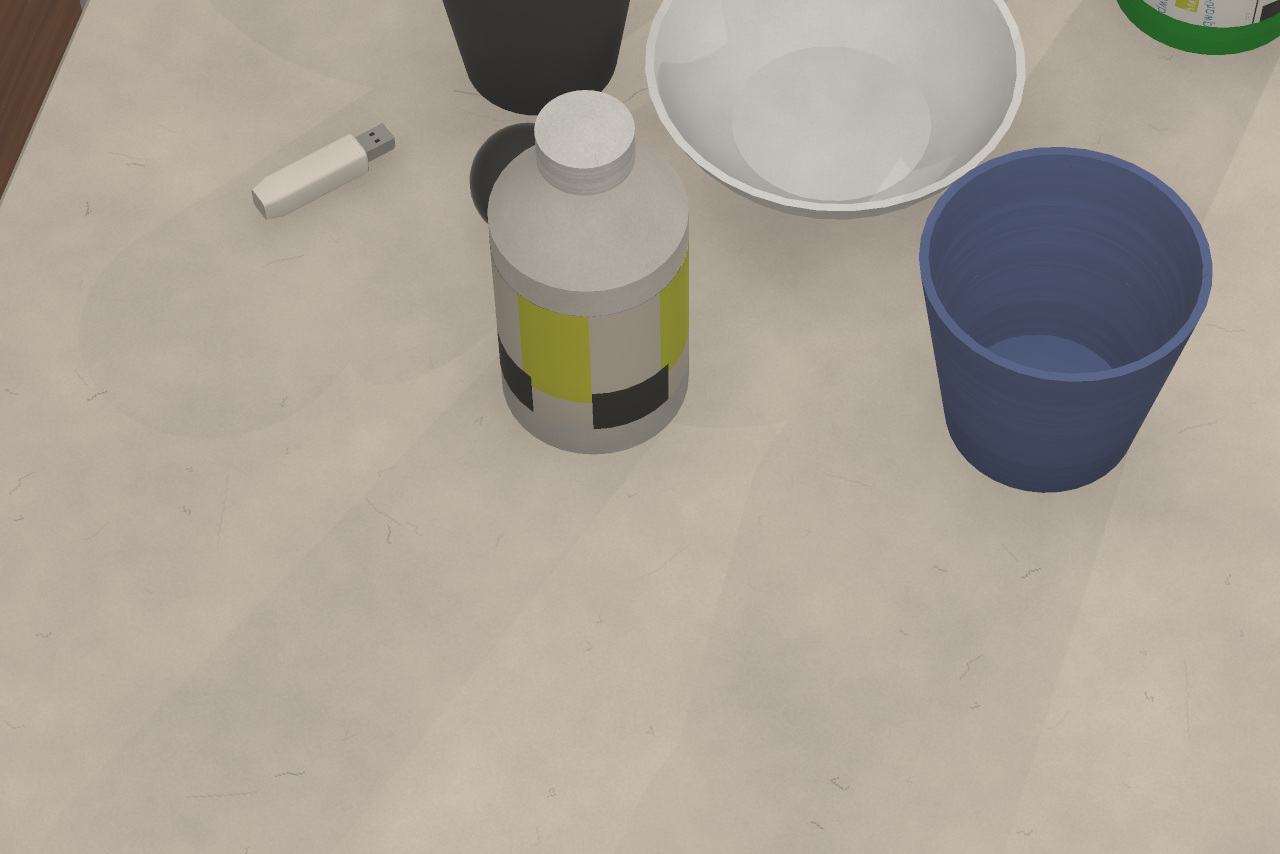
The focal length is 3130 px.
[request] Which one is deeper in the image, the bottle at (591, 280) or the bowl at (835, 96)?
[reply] My answer is the bowl.
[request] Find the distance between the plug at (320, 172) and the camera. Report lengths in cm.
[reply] That's 107.5 centimetres.
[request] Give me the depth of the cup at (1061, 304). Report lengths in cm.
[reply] The depth is 103.1 centimetres.
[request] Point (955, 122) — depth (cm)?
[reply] Close to 108.5 centimetres.
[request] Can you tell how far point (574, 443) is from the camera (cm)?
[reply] Roughly 101.9 centimetres from the viewpoint.
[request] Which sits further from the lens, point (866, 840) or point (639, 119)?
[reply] Point (639, 119) is further away.
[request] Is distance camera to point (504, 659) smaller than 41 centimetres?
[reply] No.
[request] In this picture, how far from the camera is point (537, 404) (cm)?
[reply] Around 100.9 centimetres.
